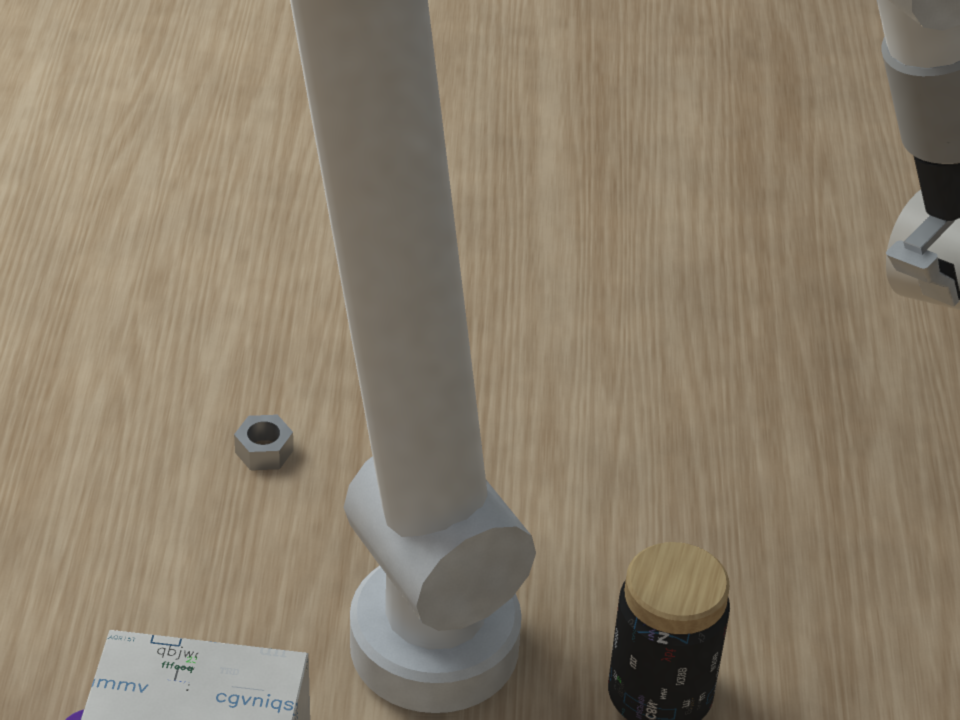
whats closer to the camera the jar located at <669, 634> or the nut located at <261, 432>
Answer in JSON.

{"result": "jar"}

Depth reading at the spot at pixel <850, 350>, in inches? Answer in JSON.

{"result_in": 56.0}

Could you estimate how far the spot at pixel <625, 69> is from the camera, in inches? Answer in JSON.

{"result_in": 65.0}

